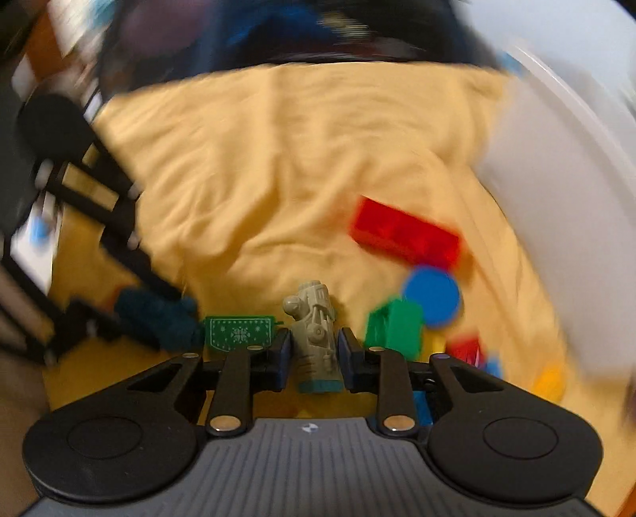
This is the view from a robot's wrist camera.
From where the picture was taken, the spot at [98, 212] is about 0.111 metres away.
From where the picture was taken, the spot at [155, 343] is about 0.140 metres away.
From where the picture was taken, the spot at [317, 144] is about 0.221 metres away.
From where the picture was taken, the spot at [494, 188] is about 0.226 metres away.
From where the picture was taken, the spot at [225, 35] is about 0.321 metres away.
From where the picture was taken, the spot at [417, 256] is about 0.181 metres away.
